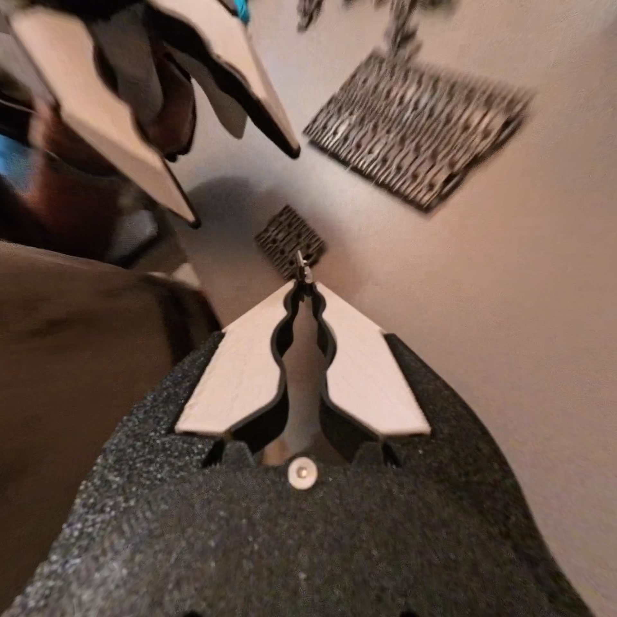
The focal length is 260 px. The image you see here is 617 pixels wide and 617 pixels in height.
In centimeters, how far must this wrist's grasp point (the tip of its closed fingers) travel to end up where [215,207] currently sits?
14.2

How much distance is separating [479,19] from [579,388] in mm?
230

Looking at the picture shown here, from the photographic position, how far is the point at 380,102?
0.578 feet

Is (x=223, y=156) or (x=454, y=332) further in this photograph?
(x=223, y=156)

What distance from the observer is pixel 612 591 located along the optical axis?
0.303ft

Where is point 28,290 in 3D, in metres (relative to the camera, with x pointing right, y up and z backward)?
(-0.210, 0.014, -0.194)

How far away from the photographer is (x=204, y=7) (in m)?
0.12

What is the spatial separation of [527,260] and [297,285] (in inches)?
4.47

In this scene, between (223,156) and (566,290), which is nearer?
(566,290)

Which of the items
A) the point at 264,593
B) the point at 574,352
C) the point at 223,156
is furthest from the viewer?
the point at 223,156

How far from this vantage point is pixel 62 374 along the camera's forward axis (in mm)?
178

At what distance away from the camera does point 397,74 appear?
0.580 ft

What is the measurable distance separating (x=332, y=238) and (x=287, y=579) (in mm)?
165

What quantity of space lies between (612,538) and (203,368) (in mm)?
159

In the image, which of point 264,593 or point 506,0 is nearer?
point 264,593

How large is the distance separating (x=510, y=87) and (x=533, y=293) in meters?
0.12

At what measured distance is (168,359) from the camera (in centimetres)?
22.3

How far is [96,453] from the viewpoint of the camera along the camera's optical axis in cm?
16.3

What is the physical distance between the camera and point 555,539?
0.332 feet

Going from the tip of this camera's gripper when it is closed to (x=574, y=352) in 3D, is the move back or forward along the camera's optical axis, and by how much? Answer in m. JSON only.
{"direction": "back", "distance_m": 0.041}

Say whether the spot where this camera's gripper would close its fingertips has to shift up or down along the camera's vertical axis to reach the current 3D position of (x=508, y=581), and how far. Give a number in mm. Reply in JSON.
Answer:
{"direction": "down", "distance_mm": 56}

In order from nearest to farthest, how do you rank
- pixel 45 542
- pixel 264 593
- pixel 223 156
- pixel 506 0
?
pixel 264 593, pixel 45 542, pixel 506 0, pixel 223 156

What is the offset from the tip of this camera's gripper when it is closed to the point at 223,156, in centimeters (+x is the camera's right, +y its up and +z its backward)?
(-8.1, 13.2, -9.5)

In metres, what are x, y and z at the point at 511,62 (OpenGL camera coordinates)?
(0.120, 0.146, -0.153)

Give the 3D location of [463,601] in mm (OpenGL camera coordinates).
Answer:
(22, -43, -38)

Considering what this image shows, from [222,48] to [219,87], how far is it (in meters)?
0.02

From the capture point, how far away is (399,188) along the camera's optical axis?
0.16 metres
